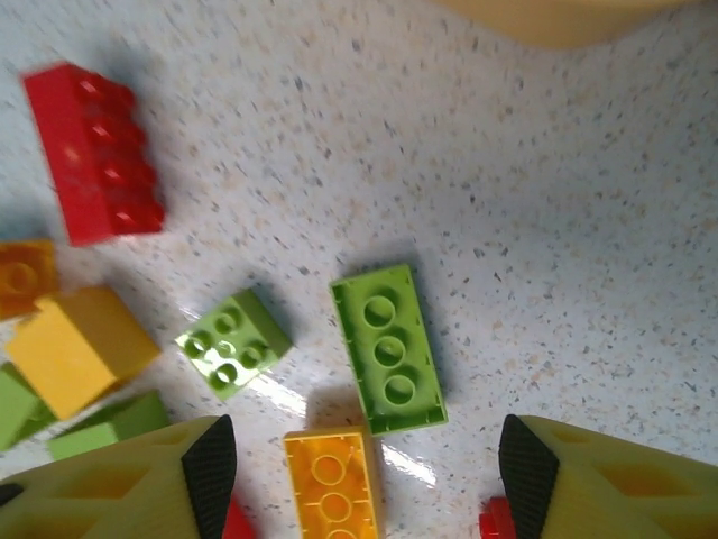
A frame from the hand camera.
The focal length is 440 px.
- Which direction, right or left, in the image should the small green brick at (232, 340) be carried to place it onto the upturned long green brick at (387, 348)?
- right
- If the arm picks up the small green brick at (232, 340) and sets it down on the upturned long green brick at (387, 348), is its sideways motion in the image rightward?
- yes
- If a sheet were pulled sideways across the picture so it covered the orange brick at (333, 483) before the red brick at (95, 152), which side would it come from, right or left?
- right
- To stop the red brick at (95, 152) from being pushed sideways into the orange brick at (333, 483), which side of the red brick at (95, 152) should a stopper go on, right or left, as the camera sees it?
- right
